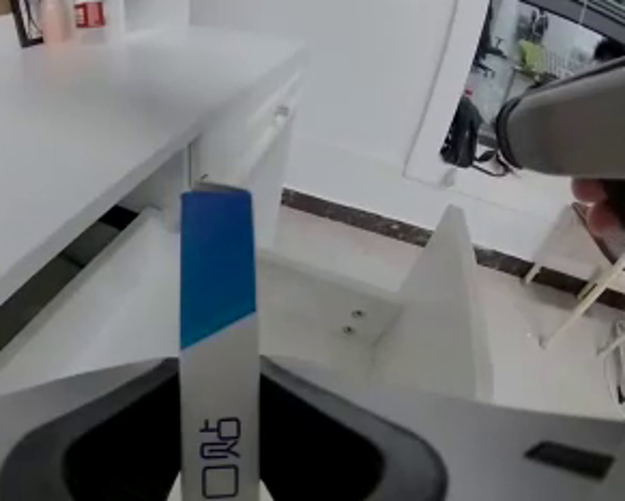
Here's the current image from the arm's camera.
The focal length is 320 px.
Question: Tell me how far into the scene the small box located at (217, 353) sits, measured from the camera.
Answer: 9.2cm

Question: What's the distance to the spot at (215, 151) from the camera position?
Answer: 35.1cm

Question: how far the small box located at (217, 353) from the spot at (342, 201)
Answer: 133.8cm

